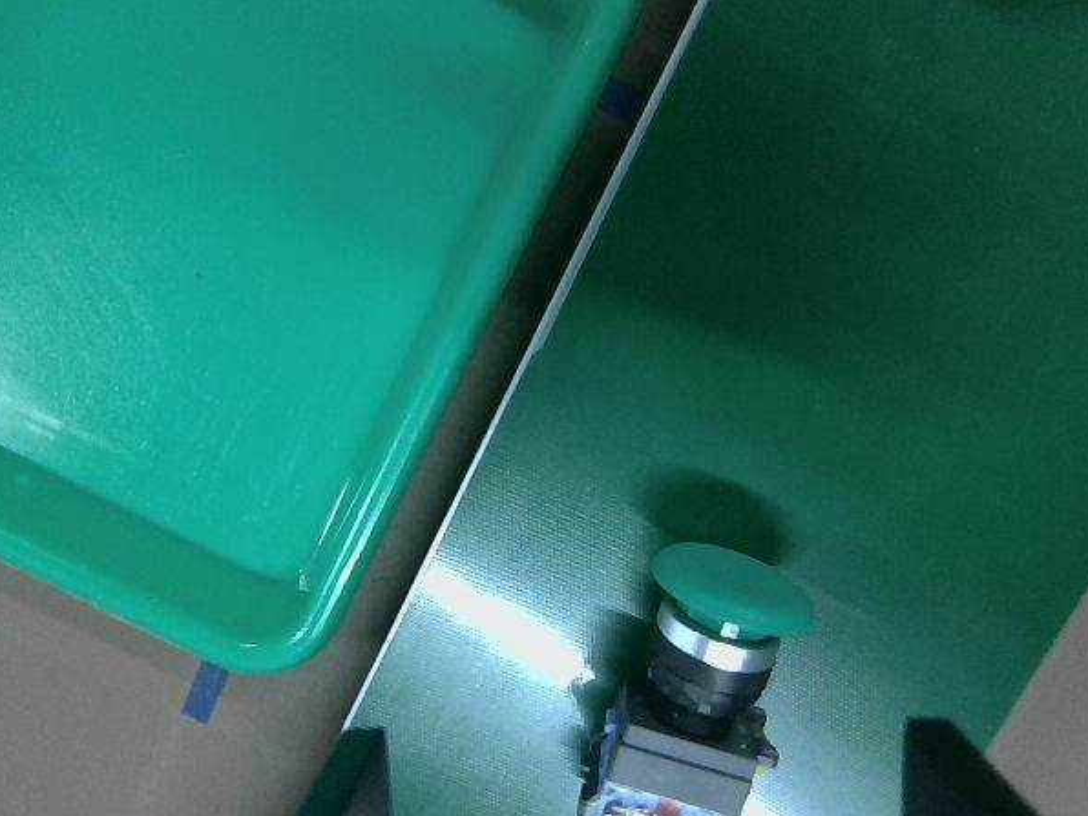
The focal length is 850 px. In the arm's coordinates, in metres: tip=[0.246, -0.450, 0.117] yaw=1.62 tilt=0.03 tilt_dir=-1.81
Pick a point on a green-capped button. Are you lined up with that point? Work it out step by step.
Green-capped button: at (738, 596)
Spot straight below the gripper: (630, 636)
Error right in the image: about 0.024 m
Error up in the image: about 0.018 m
Image right, in the arm's axes = (cos(yaw), sin(yaw)) = (cos(1.62), sin(1.62)) = (-0.049, 0.999)
Image up, in the arm's axes = (-sin(yaw), cos(yaw)) = (-0.999, -0.049)
Move = error right * image right + error up * image up = 0.024 * (-0.049, 0.999) + 0.018 * (-0.999, -0.049) = (-0.019, 0.023) m
Target = tip + move = (0.246, -0.450) + (-0.019, 0.023) = (0.227, -0.427) m
Distance to move = sqrt((-0.019)^2 + 0.023^2) = 0.030 m
Lined up (within 0.02 m)? 0.030 >= 0.02, so no
